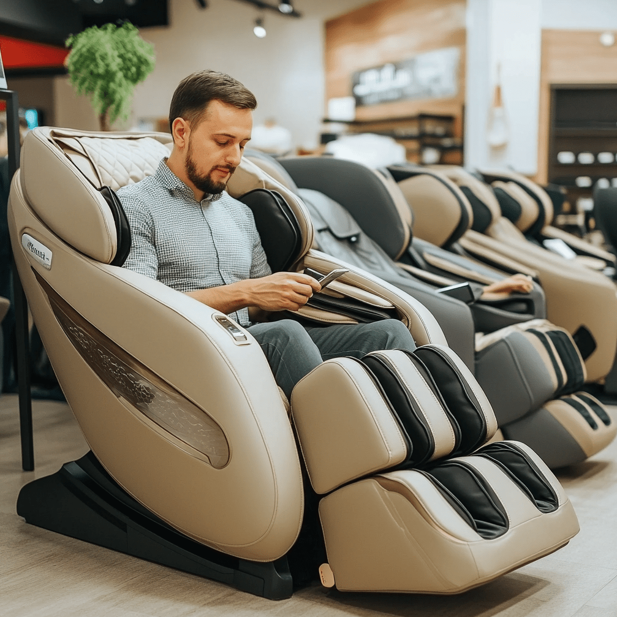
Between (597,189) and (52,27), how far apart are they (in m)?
7.08

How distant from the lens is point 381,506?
5.08 ft

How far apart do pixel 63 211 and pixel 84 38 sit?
5.78ft

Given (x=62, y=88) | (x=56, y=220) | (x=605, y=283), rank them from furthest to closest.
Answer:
(x=62, y=88) → (x=605, y=283) → (x=56, y=220)

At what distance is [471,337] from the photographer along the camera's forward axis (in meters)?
2.46

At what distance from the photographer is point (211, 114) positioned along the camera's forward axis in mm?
1912

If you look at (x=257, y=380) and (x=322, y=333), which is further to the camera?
(x=322, y=333)

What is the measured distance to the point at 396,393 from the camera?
5.35 ft

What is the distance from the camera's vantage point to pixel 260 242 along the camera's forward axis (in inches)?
85.3

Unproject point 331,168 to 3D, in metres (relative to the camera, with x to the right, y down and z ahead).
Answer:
(0.09, -0.55, 3.11)

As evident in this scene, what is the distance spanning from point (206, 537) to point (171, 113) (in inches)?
41.0

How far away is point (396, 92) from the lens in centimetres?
914

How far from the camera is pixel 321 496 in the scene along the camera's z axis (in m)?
1.71

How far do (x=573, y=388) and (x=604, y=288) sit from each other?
96 centimetres

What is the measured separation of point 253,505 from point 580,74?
7828mm

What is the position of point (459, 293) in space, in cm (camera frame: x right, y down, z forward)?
(47, -5, 246)

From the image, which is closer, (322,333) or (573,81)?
(322,333)

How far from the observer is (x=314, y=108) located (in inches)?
411

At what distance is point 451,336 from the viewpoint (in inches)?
94.8

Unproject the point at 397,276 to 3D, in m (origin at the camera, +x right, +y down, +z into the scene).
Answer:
(0.30, -0.11, 2.71)

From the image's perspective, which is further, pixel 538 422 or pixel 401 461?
pixel 538 422

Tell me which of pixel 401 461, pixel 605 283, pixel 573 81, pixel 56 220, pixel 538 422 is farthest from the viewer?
pixel 573 81

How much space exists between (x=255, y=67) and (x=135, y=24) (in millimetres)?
1960
